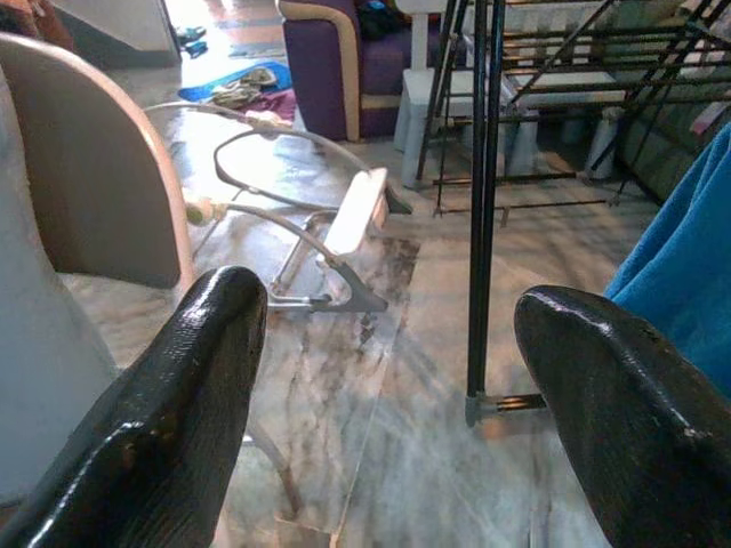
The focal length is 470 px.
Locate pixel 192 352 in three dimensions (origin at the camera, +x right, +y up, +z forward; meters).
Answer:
(-0.025, -0.011, 0.066)

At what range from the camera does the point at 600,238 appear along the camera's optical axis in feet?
4.042

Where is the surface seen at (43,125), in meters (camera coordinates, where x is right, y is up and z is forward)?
(-0.232, 0.105, 0.330)

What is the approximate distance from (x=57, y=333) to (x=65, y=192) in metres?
0.105

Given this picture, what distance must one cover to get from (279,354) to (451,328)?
378 millimetres

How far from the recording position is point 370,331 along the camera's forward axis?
3.342ft

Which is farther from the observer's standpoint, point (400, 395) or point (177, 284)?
point (400, 395)

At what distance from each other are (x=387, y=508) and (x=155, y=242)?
0.607 m

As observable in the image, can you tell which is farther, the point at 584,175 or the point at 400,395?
the point at 584,175

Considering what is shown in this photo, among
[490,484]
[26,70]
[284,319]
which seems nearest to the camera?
[26,70]

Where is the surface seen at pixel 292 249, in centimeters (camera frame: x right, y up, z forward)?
(-19.4, 5.9, 118.2)

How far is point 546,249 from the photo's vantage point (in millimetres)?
1202

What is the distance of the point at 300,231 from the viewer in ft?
3.053

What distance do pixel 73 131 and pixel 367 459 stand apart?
68.2cm

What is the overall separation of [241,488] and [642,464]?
0.837 m

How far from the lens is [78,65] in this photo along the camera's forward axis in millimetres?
327

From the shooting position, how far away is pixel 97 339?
15.01 inches

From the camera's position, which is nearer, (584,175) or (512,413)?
(512,413)

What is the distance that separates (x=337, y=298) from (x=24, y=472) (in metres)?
0.705

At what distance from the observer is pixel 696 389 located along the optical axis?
6.1 centimetres

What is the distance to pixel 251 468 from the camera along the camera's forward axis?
0.809 meters

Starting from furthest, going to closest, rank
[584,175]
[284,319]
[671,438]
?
1. [584,175]
2. [284,319]
3. [671,438]

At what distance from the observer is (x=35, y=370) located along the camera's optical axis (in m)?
0.336
